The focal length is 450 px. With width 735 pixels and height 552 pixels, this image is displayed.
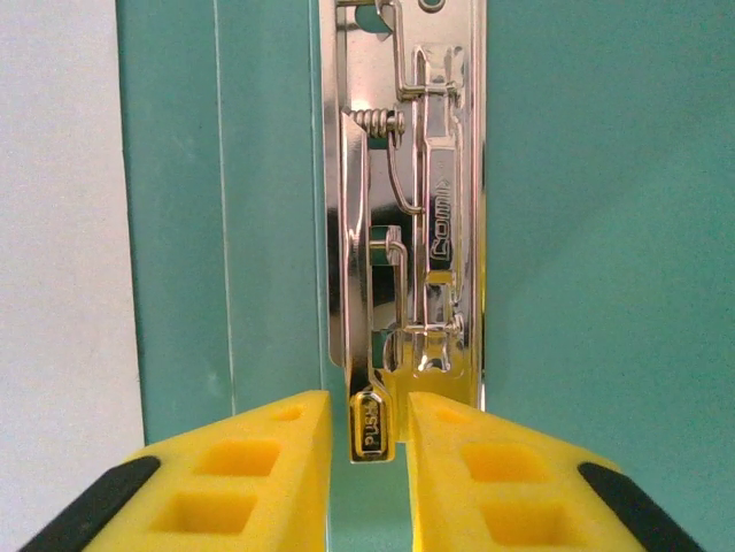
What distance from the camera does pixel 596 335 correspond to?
0.098 meters

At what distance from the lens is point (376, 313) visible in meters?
0.091

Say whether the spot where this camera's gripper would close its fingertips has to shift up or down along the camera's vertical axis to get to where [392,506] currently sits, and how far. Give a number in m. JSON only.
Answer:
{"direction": "down", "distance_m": 0.020}

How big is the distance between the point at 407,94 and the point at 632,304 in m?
0.067

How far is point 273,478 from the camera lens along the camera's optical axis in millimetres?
60

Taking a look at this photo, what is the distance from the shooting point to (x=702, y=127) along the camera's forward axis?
0.320 ft

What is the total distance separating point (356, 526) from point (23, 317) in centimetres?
8.5

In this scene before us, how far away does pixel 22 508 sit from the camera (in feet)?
0.324

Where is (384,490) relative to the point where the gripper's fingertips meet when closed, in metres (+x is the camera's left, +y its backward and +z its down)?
(-0.003, 0.001, 0.016)

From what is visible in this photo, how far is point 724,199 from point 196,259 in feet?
0.381

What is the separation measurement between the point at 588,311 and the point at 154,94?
0.104 meters

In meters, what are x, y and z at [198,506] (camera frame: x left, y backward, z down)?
(0.022, -0.058, 0.030)

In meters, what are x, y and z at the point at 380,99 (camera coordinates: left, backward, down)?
(-0.003, -0.089, -0.034)

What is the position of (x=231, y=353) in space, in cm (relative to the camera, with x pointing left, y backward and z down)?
(2.9, -9.5, 1.7)

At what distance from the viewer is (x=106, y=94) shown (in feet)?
0.307

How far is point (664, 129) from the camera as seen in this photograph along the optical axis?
9.7 centimetres

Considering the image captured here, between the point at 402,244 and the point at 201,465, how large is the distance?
52 millimetres

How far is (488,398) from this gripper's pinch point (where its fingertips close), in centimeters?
2.5

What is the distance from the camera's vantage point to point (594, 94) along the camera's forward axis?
0.095 m

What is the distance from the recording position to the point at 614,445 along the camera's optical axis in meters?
0.101

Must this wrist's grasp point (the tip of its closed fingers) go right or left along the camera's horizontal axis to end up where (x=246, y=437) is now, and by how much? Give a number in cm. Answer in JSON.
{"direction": "left", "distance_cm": 2.0}

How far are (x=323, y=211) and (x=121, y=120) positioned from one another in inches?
1.86
